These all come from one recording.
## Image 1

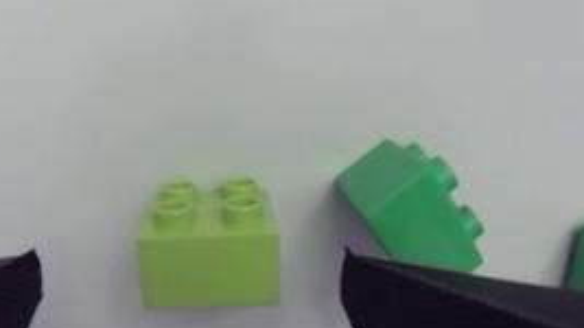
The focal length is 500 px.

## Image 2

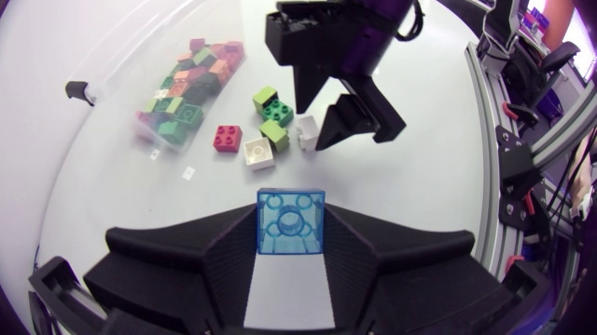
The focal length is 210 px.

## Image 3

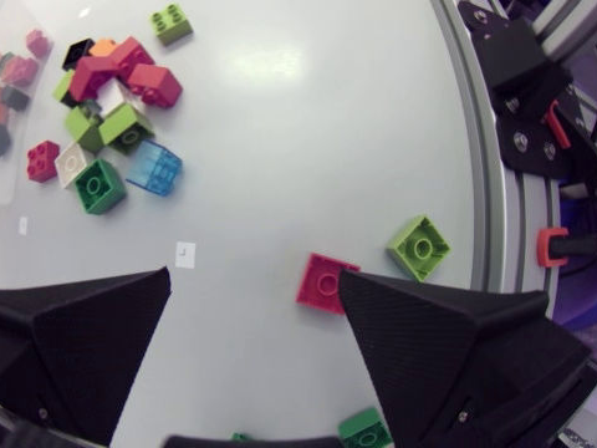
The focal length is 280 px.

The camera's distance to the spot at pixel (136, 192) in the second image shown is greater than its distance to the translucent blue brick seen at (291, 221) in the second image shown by 0.173 metres.
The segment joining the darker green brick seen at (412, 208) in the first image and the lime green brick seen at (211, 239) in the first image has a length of 0.045 metres.
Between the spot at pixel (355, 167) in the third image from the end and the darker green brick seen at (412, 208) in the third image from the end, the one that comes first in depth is the darker green brick seen at (412, 208) in the third image from the end.
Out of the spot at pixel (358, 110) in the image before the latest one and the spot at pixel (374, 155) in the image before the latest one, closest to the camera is the spot at pixel (358, 110) in the image before the latest one.
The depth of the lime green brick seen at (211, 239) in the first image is 0.103 metres.
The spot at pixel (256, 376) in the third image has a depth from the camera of 0.183 metres.
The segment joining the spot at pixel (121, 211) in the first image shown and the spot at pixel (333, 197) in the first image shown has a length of 0.060 metres.
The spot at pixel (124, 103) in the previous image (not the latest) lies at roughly 0.159 metres from the camera.
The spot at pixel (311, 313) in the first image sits 0.149 metres from the camera.
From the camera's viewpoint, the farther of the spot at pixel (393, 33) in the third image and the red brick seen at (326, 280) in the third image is the spot at pixel (393, 33) in the third image.
